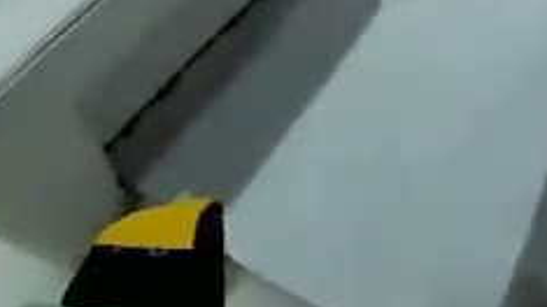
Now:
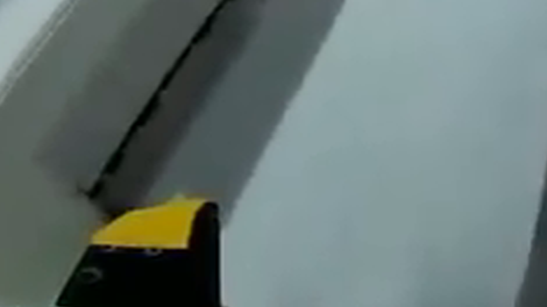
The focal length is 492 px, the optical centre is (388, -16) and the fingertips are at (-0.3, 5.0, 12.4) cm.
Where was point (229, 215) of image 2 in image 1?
[237, 198]
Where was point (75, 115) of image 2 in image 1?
[95, 89]
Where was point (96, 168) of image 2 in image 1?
[113, 130]
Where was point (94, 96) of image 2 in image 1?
[115, 76]
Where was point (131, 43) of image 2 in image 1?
[160, 30]
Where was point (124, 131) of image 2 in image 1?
[143, 101]
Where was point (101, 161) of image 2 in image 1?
[118, 124]
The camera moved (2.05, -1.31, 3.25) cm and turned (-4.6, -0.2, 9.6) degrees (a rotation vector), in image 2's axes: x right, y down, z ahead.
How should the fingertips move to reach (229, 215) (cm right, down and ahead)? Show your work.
In image 1: (237, 198)
Lens distortion: too large to triangulate
Estimated depth ≈ 21.4 cm
Right of the camera ≈ -7.9 cm
Down from the camera ≈ 11.4 cm
From the fingertips = (right, down, depth) - fingertips = (-7.9, 11.4, 21.4) - (-0.3, 5.0, 12.4) = (-7.6, 6.4, 9.0) cm
Would closing now pinch that exact spot? no
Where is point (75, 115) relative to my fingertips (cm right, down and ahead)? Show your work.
In image 1: (95, 89)
Lens distortion: too large to triangulate
Estimated depth ≈ 25.1 cm
Right of the camera ≈ -19.4 cm
Down from the camera ≈ 8.1 cm
From the fingertips = (right, down, depth) - fingertips = (-19.4, 8.1, 25.1) - (-0.3, 5.0, 12.4) = (-19.1, 3.1, 12.7) cm
Would closing now pinch that exact spot? no
